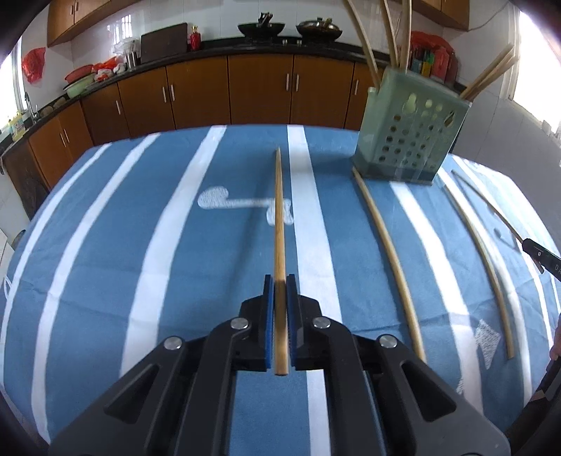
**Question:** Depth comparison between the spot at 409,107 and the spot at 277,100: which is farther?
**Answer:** Farther: the spot at 277,100

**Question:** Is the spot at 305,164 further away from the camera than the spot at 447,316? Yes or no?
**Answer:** yes

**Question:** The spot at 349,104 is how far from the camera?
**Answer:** It's roughly 115.9 cm from the lens.

